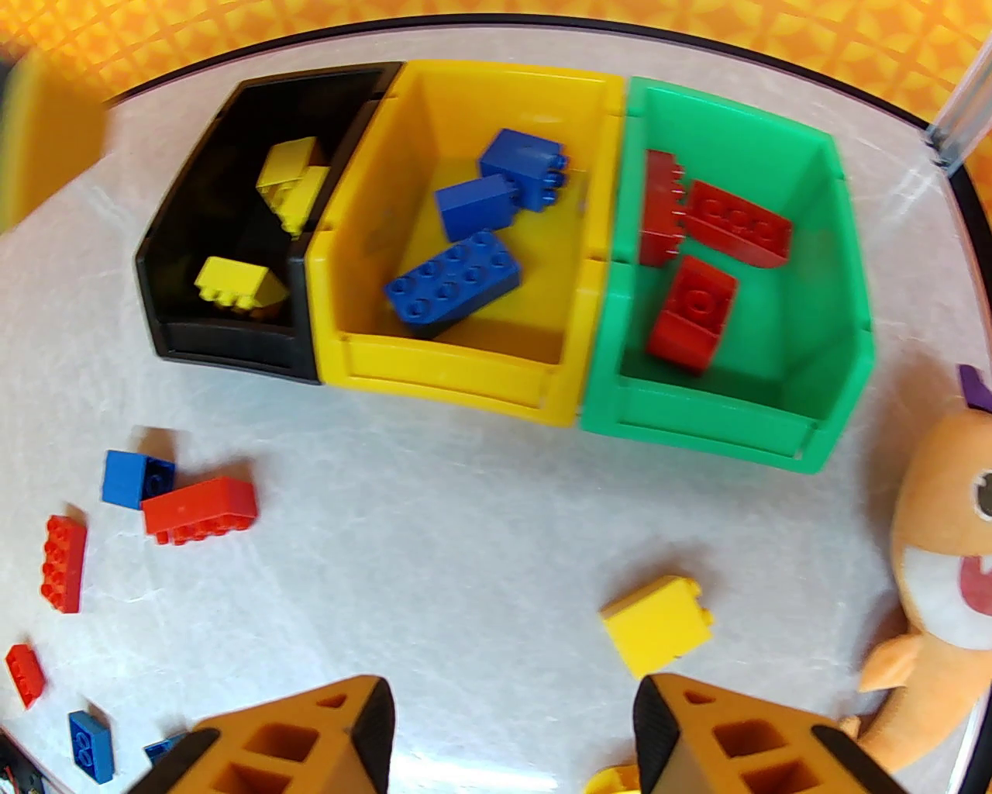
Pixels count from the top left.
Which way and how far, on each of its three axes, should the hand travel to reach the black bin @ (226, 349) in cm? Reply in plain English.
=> 14.4cm left, 1.0cm up and 17.5cm forward in the hand's frame.
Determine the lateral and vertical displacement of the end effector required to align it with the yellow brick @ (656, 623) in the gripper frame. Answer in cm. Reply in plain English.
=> The sideways and vertical offset from the gripper's axis to the yellow brick @ (656, 623) is 6.3cm right and 8.1cm down.
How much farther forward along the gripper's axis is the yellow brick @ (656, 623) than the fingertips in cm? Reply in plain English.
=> I'd say 8.4cm.
